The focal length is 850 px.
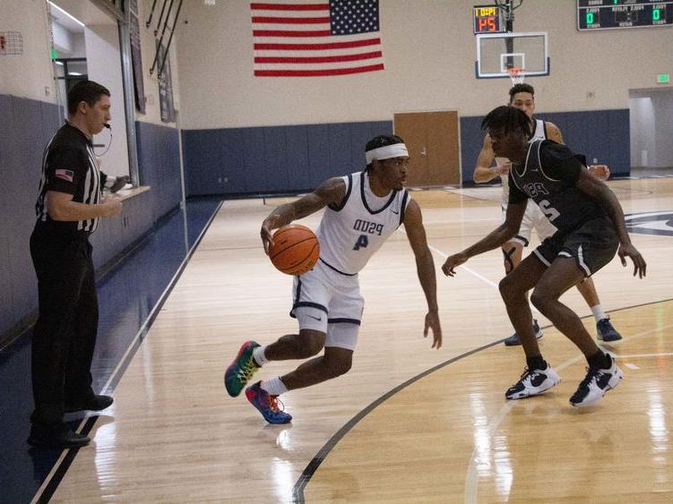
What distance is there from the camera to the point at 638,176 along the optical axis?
83.9ft

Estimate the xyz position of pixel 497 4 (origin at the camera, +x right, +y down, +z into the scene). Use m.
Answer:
(3.94, -6.06, 20.75)

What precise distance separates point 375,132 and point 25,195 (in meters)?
18.5

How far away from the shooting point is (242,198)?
24693mm

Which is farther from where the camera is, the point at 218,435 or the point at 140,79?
the point at 140,79

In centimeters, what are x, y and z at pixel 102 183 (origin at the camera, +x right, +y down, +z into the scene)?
(-126, -37, 461)

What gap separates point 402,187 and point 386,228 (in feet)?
0.72

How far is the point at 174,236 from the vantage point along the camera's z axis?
47.5 feet

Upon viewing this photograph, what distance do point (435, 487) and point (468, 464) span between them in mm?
301

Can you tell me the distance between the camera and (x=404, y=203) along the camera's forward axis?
167 inches

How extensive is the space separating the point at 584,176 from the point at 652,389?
1288 mm

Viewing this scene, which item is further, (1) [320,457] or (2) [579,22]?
(2) [579,22]

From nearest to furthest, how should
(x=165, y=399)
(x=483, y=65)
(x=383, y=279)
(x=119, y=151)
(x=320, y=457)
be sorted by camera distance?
1. (x=320, y=457)
2. (x=165, y=399)
3. (x=383, y=279)
4. (x=119, y=151)
5. (x=483, y=65)

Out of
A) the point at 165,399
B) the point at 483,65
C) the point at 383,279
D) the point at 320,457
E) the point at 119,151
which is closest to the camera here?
the point at 320,457

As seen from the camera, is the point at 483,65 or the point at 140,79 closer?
the point at 140,79

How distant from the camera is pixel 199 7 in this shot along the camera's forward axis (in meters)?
24.3

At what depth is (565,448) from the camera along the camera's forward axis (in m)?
3.80

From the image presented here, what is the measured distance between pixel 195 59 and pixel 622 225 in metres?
21.8

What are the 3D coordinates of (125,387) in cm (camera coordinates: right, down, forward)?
(-130, 83, 524)

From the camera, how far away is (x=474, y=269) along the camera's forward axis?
9559 mm

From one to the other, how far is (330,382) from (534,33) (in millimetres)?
18147

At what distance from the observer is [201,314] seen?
7572mm

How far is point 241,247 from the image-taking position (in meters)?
12.7
